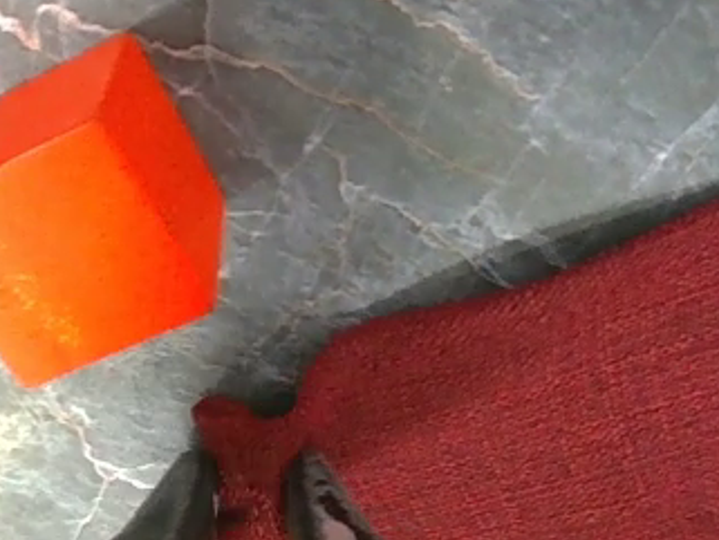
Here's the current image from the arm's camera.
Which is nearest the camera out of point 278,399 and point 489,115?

Point 489,115

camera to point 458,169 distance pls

4.9 inches

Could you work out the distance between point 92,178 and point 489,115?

2.0 inches

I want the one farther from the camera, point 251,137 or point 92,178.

Point 251,137

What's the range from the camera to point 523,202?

5.0 inches

